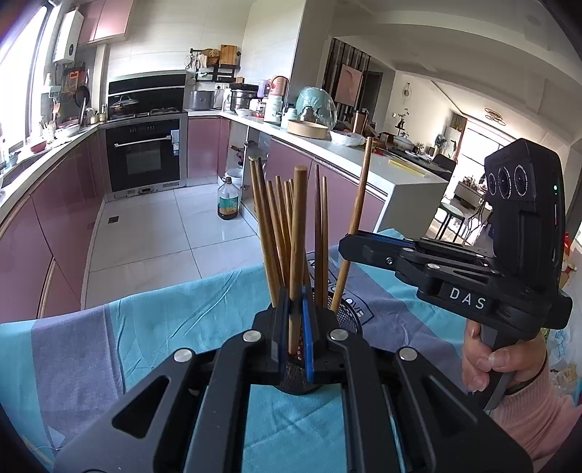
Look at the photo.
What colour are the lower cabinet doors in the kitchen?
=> The lower cabinet doors are purple.
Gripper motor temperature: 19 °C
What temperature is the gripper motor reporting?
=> The gripper motor is reporting 19 °C.
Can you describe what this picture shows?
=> A hand holds a black gripper device near a dark holder of wooden utensils on a blue patterned cloth, with a kitchen with a built-in oven and long counters behind.
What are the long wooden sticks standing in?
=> The long wooden sticks are standing in a black mesh holder.
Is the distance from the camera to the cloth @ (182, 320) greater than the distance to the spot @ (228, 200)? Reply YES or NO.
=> NO
